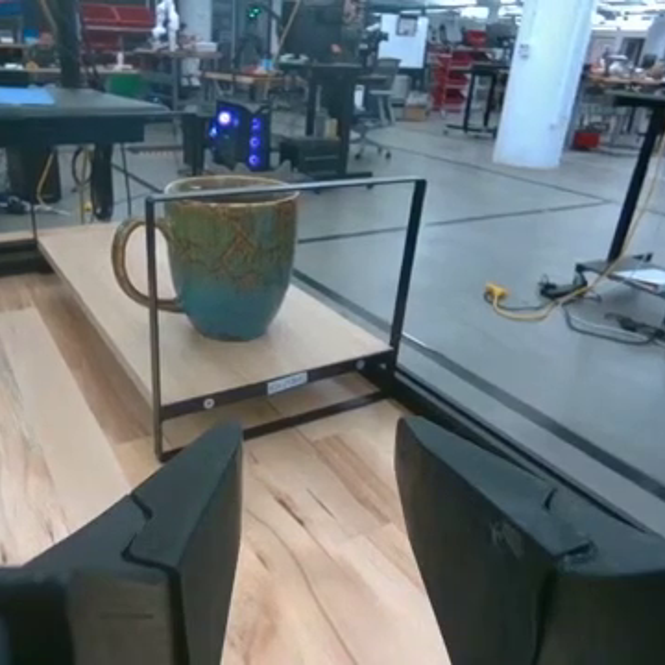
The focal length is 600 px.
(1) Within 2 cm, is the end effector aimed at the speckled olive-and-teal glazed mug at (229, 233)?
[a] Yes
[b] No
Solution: [b]
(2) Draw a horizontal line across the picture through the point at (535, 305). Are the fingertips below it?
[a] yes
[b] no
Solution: [a]
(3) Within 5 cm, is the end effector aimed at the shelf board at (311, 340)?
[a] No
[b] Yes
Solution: [a]
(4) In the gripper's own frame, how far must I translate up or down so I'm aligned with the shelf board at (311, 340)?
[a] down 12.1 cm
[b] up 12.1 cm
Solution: [a]
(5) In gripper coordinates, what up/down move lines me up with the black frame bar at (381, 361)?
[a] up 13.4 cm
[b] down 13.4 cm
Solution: [b]
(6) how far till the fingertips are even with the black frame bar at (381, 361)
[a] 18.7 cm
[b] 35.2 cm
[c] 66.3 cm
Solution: [b]
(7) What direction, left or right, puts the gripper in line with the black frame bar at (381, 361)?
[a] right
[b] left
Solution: [a]
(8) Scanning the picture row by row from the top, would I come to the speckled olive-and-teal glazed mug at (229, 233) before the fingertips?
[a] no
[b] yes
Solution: [b]
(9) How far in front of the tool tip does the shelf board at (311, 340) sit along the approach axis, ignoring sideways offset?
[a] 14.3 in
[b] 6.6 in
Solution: [a]
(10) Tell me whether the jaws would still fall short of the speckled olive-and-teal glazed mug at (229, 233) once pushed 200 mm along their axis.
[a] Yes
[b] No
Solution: [a]
